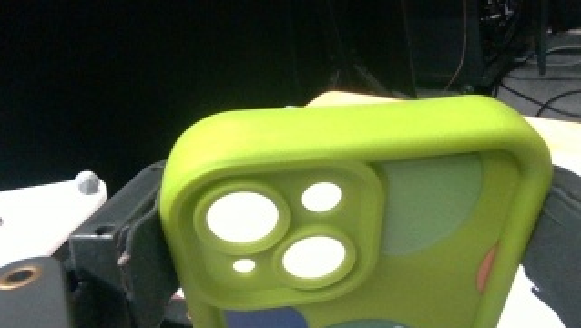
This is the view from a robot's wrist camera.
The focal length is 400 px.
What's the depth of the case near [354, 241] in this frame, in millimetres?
I'd say 79 mm.

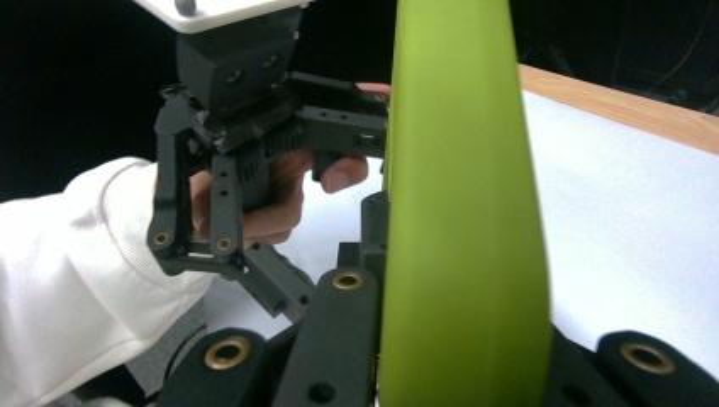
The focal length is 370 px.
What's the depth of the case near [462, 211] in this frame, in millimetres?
I'd say 51 mm.

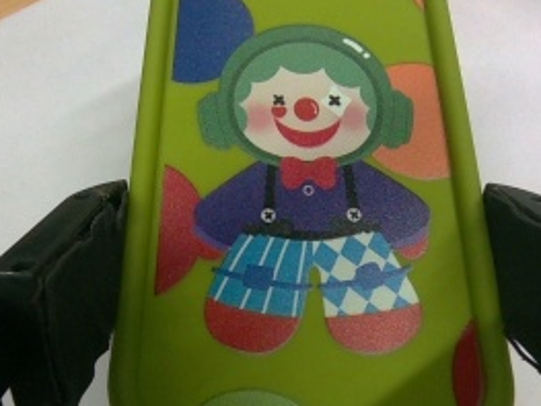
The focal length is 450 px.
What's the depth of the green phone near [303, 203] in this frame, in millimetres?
I'd say 87 mm.

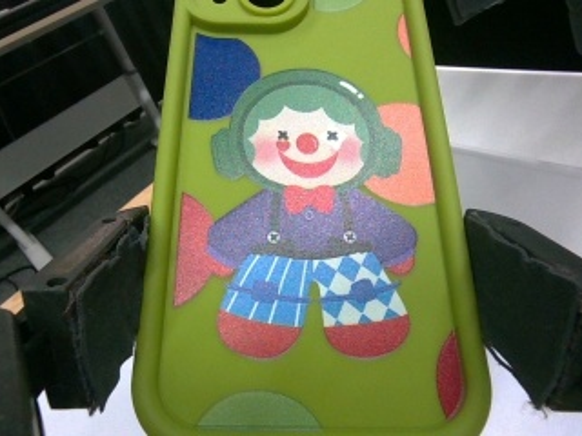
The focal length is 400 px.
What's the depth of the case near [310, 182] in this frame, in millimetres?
I'd say 92 mm.

